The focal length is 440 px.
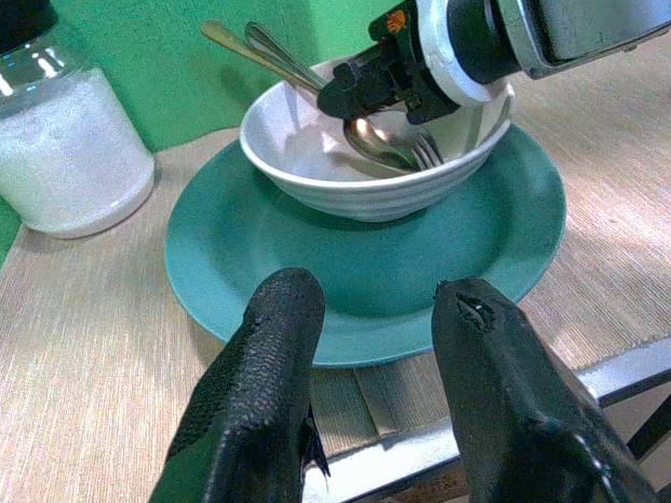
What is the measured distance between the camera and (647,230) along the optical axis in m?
0.238

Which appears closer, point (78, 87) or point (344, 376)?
point (344, 376)

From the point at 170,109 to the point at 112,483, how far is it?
30.0 centimetres

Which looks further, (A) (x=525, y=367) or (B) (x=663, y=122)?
(B) (x=663, y=122)

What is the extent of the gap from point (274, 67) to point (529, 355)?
28.0cm

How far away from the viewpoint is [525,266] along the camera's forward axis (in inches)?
7.92

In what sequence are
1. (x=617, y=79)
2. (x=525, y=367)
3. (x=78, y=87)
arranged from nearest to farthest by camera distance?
1. (x=525, y=367)
2. (x=78, y=87)
3. (x=617, y=79)

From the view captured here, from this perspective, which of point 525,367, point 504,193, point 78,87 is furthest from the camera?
point 78,87

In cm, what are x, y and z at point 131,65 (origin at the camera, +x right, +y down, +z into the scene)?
(-16.5, -15.1, 35.7)

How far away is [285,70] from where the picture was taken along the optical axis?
0.295m

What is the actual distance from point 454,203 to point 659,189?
0.393 feet

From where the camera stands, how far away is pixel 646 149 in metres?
0.283

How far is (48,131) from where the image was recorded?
286 millimetres

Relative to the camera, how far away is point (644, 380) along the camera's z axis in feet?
0.638

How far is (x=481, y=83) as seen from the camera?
19.3cm

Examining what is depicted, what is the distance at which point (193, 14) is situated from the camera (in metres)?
0.345

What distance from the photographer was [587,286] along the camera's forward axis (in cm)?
22.1

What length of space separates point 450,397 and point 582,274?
0.175 m

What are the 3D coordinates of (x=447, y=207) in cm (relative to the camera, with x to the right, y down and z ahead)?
(6.8, -2.6, 26.6)

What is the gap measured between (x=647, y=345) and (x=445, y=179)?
4.71 inches

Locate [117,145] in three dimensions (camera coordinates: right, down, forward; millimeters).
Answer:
(-162, -79, 327)

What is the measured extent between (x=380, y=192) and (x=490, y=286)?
0.425ft

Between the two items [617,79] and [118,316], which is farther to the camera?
[617,79]
